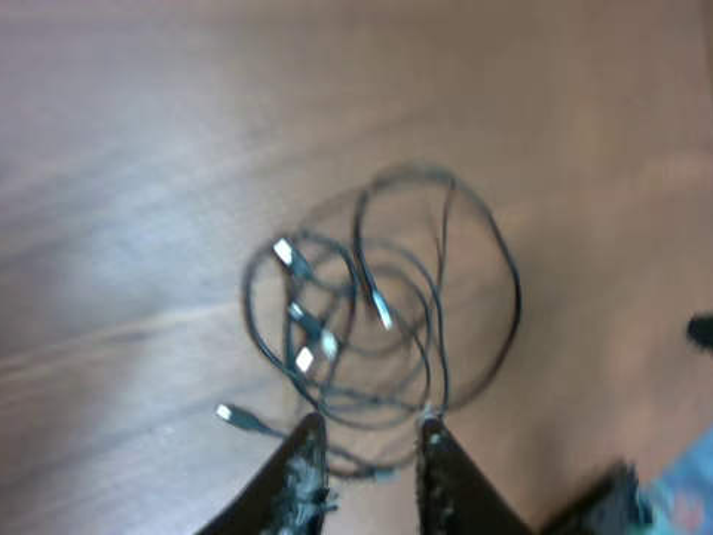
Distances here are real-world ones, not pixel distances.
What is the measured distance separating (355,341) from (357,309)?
2.8 centimetres

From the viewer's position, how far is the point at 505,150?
0.531 m

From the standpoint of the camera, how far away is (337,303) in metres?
0.430

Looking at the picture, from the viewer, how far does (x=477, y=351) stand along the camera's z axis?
0.506 meters

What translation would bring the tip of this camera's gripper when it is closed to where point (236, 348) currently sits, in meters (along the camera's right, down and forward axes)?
(-0.098, 0.030, 0.292)

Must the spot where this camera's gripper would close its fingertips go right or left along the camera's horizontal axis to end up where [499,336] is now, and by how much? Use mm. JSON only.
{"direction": "right", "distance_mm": 154}

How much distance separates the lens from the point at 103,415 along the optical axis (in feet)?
1.123

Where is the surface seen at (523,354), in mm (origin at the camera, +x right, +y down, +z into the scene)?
(190, 99, 539)

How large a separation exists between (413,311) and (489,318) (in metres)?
0.100

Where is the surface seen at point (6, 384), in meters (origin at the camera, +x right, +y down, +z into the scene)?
(-0.224, 0.075, 0.317)

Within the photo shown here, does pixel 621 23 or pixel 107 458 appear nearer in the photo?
pixel 107 458

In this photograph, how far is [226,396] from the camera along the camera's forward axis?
383mm

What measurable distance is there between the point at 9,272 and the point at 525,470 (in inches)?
20.50

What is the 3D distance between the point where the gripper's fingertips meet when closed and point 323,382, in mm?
335

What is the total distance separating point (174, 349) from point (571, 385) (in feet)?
1.500

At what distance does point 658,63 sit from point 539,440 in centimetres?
57.0

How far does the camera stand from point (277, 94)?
16.02 inches

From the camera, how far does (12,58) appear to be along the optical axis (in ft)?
1.058

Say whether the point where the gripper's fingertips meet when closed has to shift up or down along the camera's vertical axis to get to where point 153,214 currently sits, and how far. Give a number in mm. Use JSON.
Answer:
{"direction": "up", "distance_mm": 72}

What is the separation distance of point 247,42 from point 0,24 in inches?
6.39

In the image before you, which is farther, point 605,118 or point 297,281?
point 605,118

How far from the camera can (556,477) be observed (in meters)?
0.561

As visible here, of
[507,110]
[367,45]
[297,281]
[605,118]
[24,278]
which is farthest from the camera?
[605,118]

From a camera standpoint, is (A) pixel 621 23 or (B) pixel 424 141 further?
(A) pixel 621 23

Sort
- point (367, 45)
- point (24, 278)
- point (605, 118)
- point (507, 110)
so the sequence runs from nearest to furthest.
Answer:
point (24, 278) → point (367, 45) → point (507, 110) → point (605, 118)

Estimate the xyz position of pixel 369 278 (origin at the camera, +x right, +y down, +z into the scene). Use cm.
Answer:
(1.2, 1.0, 44.5)

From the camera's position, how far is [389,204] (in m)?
0.458
